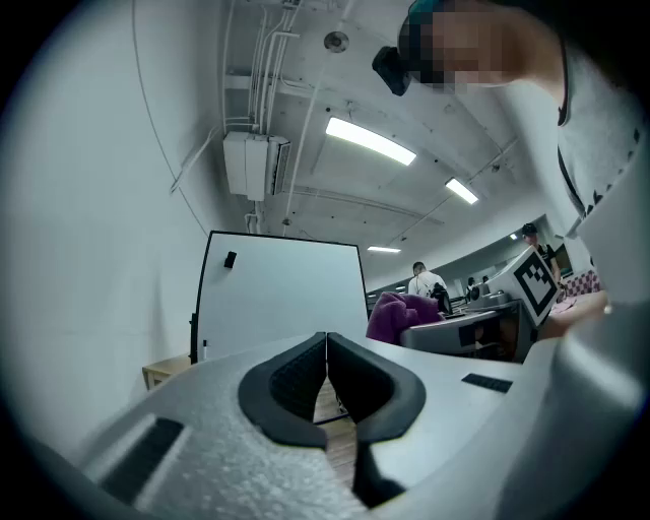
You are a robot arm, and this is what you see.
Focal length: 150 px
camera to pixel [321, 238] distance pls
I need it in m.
about 4.82m

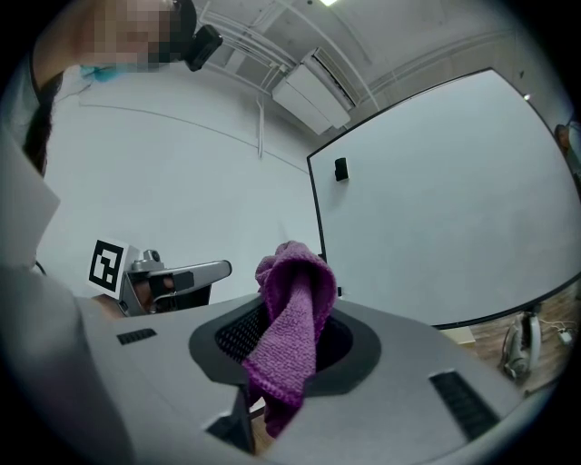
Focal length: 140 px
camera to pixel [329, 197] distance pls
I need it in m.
about 0.62m

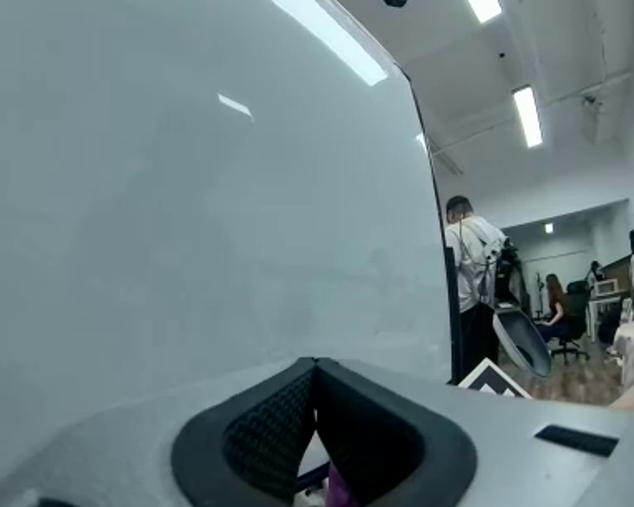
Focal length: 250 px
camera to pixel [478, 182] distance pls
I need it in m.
about 3.98m

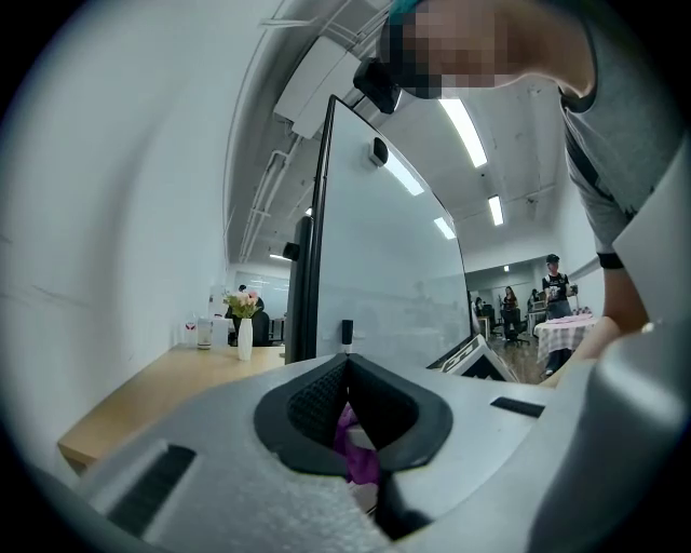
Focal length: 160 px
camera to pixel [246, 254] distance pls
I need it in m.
about 3.85m

